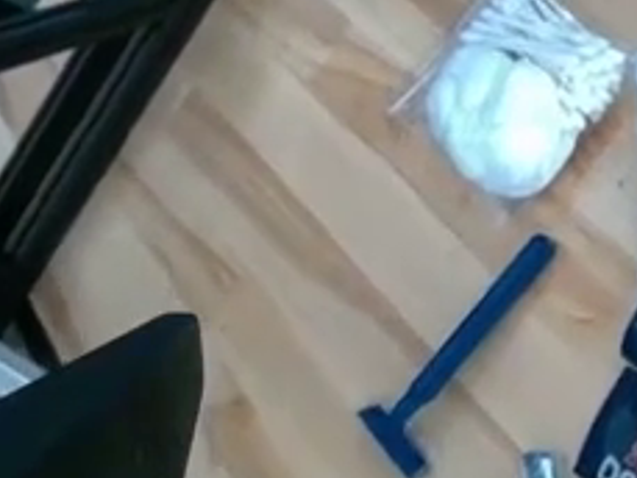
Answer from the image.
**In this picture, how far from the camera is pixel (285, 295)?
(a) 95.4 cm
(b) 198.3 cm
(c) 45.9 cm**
c

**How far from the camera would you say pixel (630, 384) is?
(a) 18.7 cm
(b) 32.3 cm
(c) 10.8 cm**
b

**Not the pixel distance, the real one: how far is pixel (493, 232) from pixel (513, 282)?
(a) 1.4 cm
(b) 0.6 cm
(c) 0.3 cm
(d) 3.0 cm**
d

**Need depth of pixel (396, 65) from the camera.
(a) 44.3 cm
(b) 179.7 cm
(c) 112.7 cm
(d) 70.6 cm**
a

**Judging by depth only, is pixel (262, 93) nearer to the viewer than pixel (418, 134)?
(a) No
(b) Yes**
a

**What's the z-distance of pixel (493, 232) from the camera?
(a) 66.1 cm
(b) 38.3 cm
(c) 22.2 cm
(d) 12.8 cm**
b

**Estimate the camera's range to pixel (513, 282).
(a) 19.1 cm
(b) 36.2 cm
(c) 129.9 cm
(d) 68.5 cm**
b

